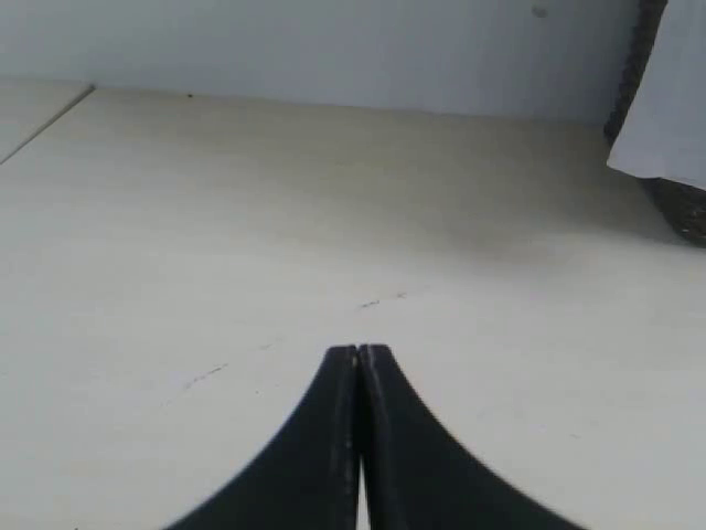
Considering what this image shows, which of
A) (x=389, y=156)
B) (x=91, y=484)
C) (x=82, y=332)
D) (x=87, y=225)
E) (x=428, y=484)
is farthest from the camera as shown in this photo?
(x=389, y=156)

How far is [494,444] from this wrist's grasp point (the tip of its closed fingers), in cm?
21.0

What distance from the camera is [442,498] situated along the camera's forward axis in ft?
0.208

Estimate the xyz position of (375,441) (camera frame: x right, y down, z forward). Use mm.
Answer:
(4, 30, 80)

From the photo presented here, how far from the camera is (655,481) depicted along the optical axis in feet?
0.938

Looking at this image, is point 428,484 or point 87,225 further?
point 87,225

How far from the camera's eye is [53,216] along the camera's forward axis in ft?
1.462

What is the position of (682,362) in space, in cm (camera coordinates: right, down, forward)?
(21.4, 7.9, 35.4)

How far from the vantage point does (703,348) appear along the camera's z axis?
0.366m

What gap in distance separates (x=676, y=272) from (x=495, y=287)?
0.152m

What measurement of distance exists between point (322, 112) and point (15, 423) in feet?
1.503

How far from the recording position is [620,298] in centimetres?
40.3

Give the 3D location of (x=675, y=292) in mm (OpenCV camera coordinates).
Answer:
(244, 39, 412)

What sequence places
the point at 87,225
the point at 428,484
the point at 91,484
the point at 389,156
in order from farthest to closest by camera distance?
the point at 389,156, the point at 87,225, the point at 91,484, the point at 428,484

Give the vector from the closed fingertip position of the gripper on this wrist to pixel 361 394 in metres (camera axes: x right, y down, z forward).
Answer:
(0.000, -0.005, -0.025)

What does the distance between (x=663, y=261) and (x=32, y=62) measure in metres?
0.713

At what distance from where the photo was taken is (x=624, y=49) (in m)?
0.601

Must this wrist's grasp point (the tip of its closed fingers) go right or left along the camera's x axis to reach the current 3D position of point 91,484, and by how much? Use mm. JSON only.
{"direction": "left", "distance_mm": 129}

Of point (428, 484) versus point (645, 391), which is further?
point (645, 391)

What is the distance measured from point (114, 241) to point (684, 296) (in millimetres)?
434

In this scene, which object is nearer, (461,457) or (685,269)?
(461,457)

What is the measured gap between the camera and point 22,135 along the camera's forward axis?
556mm

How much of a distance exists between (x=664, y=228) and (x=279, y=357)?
0.360 meters

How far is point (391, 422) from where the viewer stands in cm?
8.4

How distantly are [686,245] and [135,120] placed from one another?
55.3cm

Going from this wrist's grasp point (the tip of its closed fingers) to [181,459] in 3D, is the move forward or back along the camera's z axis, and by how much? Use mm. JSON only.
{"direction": "forward", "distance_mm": 161}

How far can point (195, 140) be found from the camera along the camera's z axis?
0.570 meters
